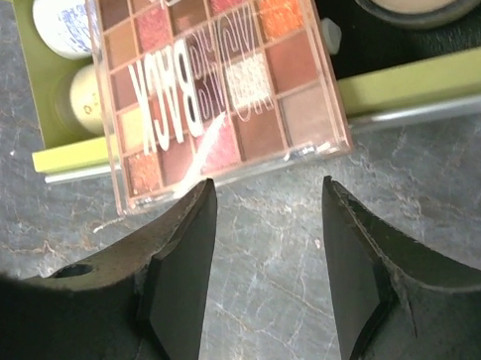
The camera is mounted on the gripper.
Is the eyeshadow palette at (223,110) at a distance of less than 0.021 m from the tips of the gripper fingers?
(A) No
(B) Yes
(A) No
